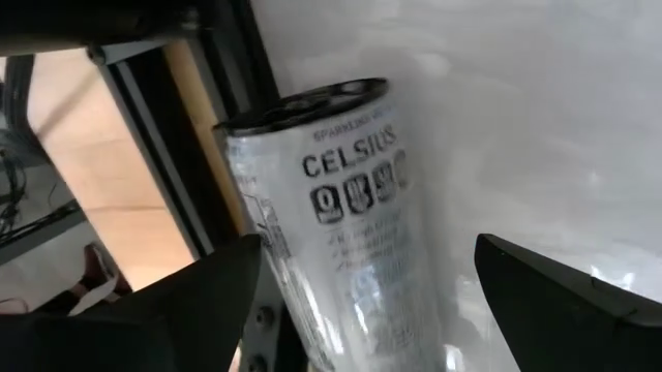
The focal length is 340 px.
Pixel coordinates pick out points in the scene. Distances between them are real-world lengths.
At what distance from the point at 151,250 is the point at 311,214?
181 millimetres

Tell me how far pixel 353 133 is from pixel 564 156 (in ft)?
0.254

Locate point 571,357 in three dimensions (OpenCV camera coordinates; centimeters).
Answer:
(4.8, 3.4, 6.8)

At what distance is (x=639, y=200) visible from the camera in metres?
0.112

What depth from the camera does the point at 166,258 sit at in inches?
8.91

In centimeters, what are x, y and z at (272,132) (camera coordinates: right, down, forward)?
(-1.7, -1.5, 9.0)

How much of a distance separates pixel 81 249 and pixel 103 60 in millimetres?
2082

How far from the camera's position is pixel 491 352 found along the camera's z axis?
6.53 inches

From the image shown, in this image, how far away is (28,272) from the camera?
2117 mm

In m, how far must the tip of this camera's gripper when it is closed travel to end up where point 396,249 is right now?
0.010

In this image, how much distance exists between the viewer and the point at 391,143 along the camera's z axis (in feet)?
0.328

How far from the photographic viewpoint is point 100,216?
0.772 ft

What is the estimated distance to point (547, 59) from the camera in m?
0.104

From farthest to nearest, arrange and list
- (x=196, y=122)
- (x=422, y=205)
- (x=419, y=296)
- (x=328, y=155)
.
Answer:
(x=196, y=122) → (x=422, y=205) → (x=419, y=296) → (x=328, y=155)

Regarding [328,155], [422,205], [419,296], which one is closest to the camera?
[328,155]

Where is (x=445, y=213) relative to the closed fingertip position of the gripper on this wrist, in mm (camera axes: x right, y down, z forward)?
(37, -9, 32)

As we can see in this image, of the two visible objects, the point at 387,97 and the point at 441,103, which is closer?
the point at 387,97

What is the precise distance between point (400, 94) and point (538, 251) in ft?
0.274

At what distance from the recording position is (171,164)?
162mm

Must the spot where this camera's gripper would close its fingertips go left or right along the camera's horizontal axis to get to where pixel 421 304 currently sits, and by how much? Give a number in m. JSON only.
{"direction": "right", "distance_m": 0.020}

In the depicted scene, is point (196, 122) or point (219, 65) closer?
point (219, 65)

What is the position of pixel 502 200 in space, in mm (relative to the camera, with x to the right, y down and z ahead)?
(65, 5, 130)

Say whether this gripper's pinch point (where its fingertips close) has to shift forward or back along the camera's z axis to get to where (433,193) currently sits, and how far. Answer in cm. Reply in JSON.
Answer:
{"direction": "forward", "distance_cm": 2.9}

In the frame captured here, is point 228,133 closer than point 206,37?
Yes

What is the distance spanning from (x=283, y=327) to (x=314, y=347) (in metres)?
0.036

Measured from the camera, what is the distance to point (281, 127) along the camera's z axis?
0.091 m

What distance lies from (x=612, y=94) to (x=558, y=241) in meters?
0.056
